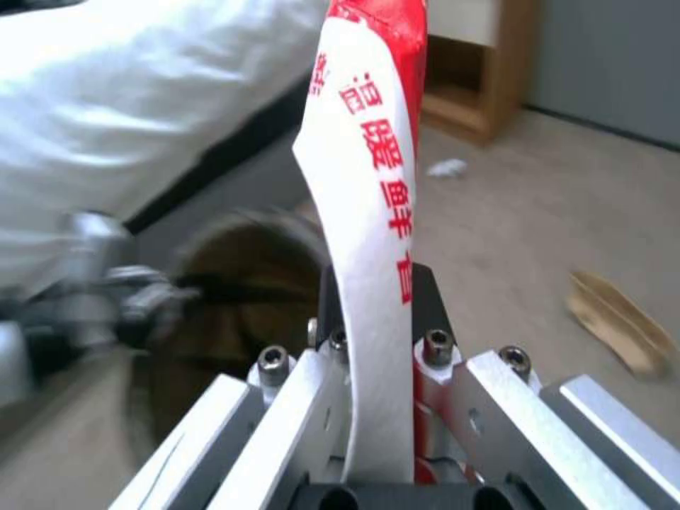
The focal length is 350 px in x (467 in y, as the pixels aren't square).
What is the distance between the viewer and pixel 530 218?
83.8cm

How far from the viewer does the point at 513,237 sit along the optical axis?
820 millimetres

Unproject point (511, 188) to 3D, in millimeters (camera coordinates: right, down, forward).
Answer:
(453, -133, 906)

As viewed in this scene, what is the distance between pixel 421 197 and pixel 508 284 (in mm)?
292

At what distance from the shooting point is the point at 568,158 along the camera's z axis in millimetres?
933

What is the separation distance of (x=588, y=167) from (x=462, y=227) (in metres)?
0.371

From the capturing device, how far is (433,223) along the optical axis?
890mm

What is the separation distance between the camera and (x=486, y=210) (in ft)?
2.897

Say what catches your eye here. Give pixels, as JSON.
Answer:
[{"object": "bin", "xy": [241, 283]}]

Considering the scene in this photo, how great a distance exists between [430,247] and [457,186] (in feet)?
0.626

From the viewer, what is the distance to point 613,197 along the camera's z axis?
33.70 inches

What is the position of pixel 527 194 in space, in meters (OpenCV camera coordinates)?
(0.485, -0.118, 0.887)

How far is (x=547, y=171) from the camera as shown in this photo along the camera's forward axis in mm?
920

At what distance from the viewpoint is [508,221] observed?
0.850m
